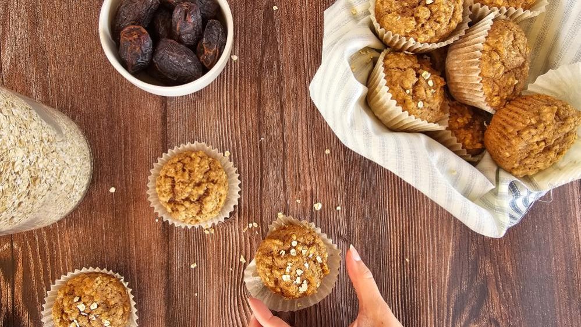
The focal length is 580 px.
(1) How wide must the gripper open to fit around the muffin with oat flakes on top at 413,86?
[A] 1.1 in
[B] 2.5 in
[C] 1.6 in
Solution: B
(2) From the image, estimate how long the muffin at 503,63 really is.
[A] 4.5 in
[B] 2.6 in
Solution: B
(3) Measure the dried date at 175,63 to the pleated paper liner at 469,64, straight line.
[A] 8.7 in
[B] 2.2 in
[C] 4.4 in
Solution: A
